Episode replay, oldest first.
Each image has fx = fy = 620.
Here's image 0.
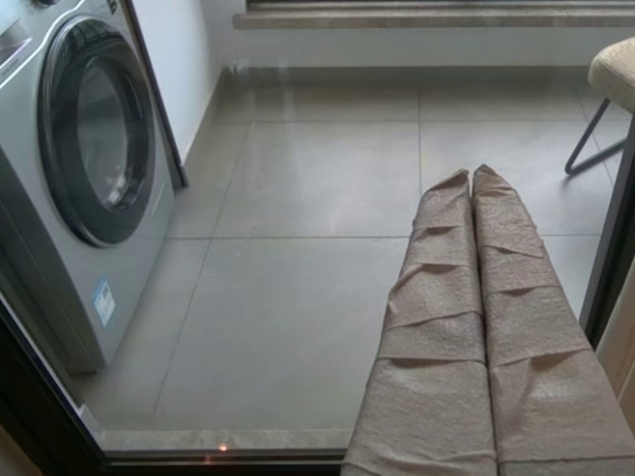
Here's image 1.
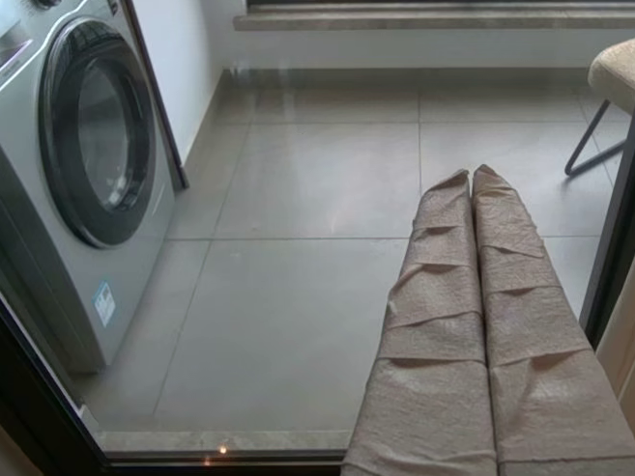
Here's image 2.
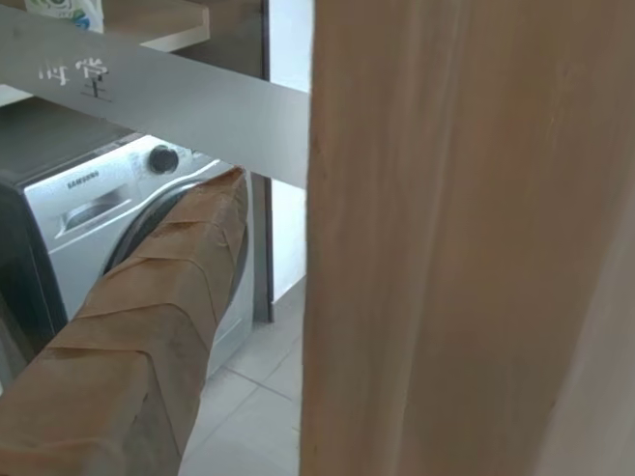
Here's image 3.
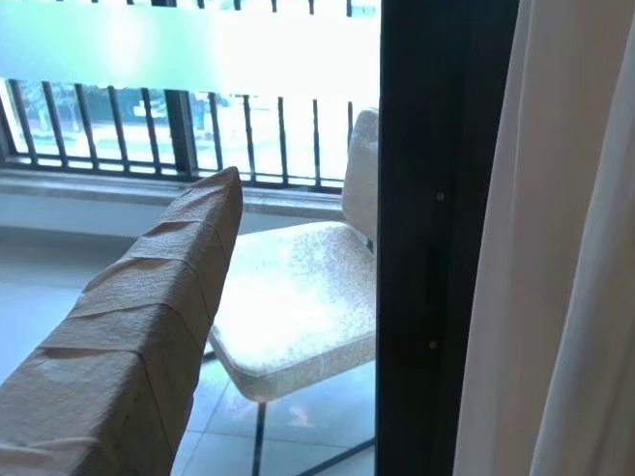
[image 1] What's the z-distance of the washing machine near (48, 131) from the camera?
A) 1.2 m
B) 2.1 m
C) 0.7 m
A

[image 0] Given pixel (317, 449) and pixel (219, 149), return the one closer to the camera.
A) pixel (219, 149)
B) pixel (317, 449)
B

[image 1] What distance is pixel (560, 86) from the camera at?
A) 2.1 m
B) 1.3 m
A

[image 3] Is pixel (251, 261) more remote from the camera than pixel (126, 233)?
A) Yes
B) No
B

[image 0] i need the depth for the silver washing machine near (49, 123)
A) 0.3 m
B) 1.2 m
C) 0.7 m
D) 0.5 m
B

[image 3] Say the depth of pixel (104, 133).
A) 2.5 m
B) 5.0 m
A

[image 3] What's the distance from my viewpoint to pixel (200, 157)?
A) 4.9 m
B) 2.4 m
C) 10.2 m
B

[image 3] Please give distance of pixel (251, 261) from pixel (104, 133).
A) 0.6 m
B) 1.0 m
B

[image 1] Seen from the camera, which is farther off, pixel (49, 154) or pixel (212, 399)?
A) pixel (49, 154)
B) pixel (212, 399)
B

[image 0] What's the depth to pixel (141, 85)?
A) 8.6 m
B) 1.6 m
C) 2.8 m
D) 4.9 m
B

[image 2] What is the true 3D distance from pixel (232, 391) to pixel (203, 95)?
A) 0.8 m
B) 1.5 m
B

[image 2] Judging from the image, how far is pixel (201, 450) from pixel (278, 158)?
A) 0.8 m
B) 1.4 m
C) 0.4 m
B

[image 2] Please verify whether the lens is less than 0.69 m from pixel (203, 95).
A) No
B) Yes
B

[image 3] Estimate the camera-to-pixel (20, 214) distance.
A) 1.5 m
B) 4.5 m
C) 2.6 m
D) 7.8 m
C

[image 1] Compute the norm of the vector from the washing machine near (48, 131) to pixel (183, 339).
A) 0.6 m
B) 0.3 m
A

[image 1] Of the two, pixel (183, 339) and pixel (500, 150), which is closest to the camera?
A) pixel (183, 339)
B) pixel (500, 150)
A

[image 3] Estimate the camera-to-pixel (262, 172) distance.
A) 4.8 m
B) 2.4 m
B

